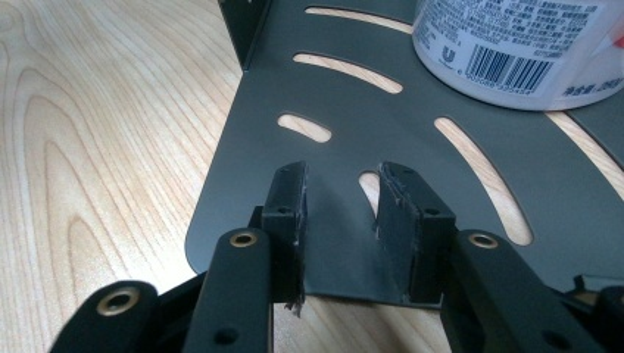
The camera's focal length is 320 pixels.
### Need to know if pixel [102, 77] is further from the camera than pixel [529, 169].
yes

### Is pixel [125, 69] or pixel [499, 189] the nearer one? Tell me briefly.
Weighing pixel [125, 69] against pixel [499, 189] for camera distance, the nearer is pixel [499, 189].

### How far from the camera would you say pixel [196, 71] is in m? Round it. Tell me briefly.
Along the camera's viewing axis, pixel [196, 71] is 0.16 m out.

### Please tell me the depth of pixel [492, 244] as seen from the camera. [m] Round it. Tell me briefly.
In this image, the depth of pixel [492, 244] is roughly 0.06 m.

